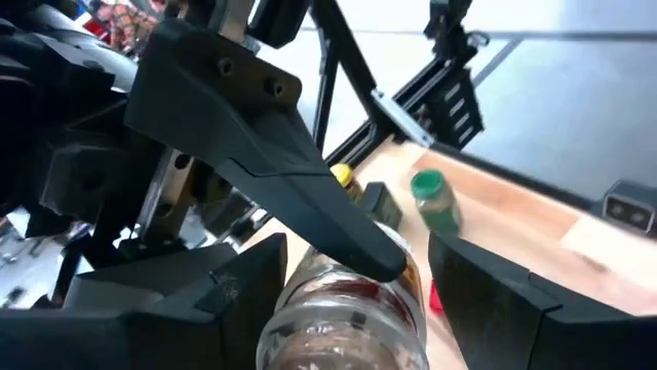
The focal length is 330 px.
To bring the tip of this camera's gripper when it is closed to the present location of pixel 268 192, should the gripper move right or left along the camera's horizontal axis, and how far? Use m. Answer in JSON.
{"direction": "left", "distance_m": 0.026}

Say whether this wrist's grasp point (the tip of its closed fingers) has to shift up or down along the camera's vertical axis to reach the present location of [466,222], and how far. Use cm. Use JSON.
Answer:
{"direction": "down", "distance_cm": 3.2}

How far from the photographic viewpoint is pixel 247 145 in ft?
0.286

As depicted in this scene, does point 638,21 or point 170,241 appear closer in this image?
point 170,241

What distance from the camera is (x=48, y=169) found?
100 mm

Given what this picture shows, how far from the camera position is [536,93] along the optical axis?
1654 mm

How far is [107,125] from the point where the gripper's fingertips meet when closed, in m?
0.093

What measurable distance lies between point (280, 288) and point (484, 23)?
274.4cm

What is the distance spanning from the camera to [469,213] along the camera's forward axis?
1.629 ft

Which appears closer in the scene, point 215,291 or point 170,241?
point 215,291

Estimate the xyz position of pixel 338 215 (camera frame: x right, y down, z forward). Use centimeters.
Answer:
(0.2, 0.7, 8.6)

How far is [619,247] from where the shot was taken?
1.215 ft

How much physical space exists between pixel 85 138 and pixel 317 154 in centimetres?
7.5

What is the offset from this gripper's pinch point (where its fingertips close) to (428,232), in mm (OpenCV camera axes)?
(140, 50, 401)

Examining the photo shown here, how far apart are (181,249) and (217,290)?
81 millimetres

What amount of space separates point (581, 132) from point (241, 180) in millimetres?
1712

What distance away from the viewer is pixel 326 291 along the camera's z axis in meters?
0.078

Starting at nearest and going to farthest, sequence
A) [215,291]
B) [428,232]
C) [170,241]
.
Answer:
1. [215,291]
2. [170,241]
3. [428,232]

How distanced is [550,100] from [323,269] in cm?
188.5

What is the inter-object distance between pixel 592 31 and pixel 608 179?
3.318ft

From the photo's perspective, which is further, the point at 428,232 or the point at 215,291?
the point at 428,232

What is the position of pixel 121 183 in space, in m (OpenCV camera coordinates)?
(-0.072, -0.002, 0.113)

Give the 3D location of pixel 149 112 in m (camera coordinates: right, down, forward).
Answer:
(-0.050, -0.021, 0.090)

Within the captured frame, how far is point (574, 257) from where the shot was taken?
38.7 centimetres

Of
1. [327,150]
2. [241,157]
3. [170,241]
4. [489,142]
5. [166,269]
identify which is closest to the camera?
[241,157]

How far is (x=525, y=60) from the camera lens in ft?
6.091

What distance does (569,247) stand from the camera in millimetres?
396
